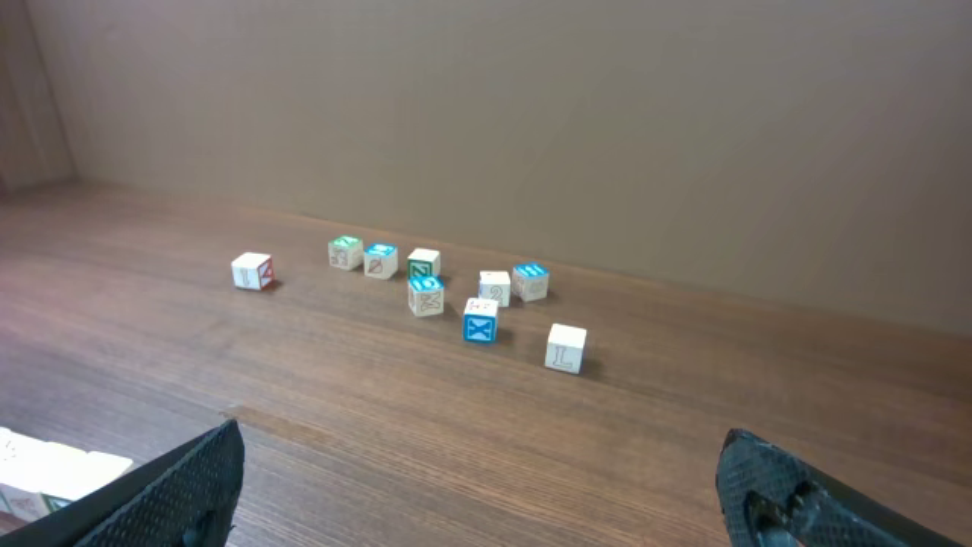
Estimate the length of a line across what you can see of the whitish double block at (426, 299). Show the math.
Physical span ≈ 3.9 cm
Edges: (426, 277), (426, 315)
Apparent span = 315 - 277 = 38 px
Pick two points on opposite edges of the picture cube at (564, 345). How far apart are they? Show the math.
Physical span ≈ 3.7 cm
Edges: (561, 369), (568, 327)
Apparent span = sqrt((568 - 561)^2 + (369 - 327)^2) = 43 px
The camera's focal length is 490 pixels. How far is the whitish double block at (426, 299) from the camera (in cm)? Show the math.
Distance from the camera = focal length * physical span / apparent span = 490 * 3.9 / 38 = 50.3 cm
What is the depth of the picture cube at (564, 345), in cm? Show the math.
Distance from the camera = focal length * physical span / apparent span = 490 * 3.7 / 43 = 42.2 cm
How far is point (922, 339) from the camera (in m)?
0.509
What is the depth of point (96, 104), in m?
0.807
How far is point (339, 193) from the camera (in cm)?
71.8
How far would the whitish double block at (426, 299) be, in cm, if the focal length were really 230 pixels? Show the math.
Distance from the camera = focal length * physical span / apparent span = 230 * 3.9 / 38 = 23.6 cm
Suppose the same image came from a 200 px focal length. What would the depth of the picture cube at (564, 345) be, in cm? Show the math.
Distance from the camera = focal length * physical span / apparent span = 200 * 3.7 / 43 = 17.2 cm
